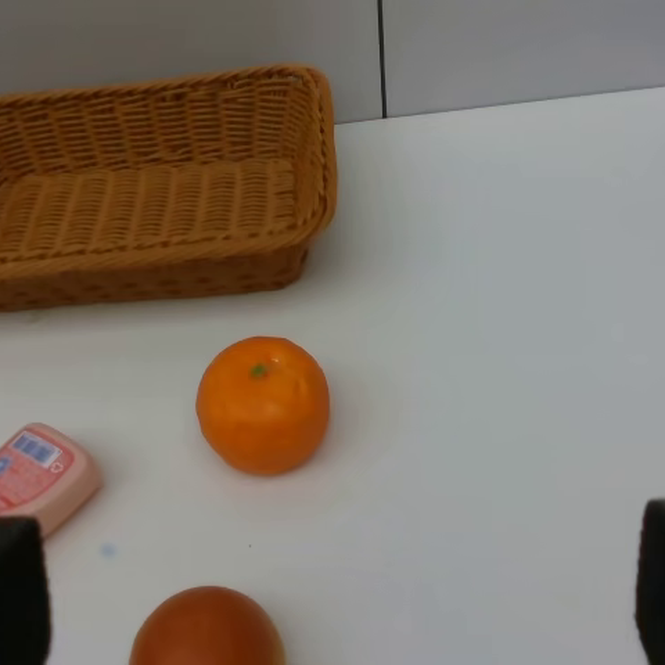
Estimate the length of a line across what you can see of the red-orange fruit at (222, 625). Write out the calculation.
Actual size ≈ 5.5 cm
Opposite edges: (142, 625), (275, 625)
Size in pixels = 275 - 142 = 133 px
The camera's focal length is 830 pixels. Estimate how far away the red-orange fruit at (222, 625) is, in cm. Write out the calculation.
Distance = focal length · actual size / size in pixels = 830 · 5.5 / 133 = 34.3 cm
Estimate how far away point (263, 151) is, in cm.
64.1
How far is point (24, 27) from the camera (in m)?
0.61
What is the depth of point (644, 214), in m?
0.56
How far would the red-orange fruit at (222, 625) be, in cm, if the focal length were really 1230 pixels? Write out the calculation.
Distance = focal length · actual size / size in pixels = 1230 · 5.5 / 133 = 50.9 cm
